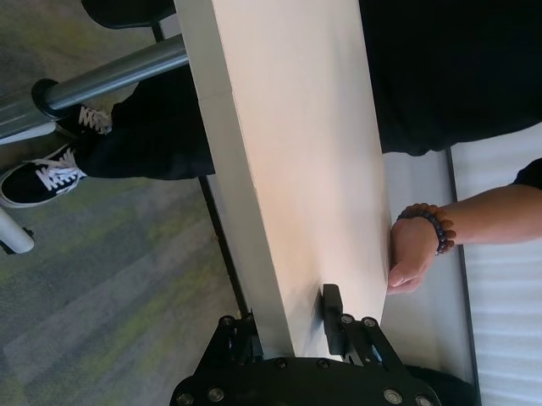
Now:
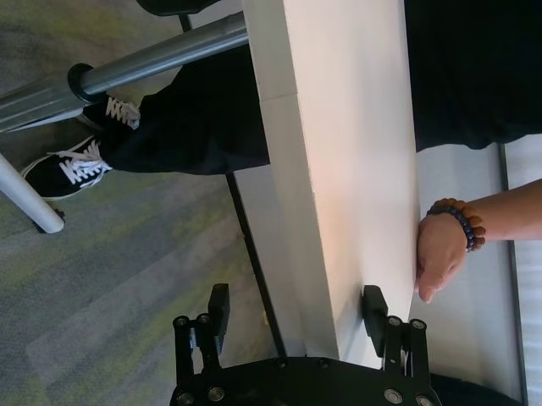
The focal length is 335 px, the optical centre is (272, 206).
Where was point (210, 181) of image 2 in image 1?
[184, 186]
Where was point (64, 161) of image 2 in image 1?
[41, 169]
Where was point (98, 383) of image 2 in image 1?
[75, 382]
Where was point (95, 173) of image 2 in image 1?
[70, 180]
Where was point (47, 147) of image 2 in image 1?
[22, 155]
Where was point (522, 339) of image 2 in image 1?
[472, 327]
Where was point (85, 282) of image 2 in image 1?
[61, 285]
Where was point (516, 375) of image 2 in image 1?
[468, 360]
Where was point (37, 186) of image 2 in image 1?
[13, 194]
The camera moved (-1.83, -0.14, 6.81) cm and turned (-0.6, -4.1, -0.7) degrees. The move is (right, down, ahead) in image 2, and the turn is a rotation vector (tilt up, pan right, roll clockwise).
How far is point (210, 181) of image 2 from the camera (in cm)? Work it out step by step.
In image 1: (184, 186)
Lens distortion: small
Corrected for the turn = (184, 186) rotated by (0.6, 4.1, 0.7) degrees = (209, 182)
Shift in x = 209 - 210 = -1 px, too small to triangulate
Depth ≈ 121.8 cm
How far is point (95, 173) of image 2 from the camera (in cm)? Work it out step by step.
In image 1: (70, 180)
Lens distortion: small
Corrected for the turn = (70, 180) rotated by (0.6, 4.1, 0.7) degrees = (102, 175)
Shift in x = 102 - 95 = 7 px, too small to triangulate
Depth ≈ 76.4 cm
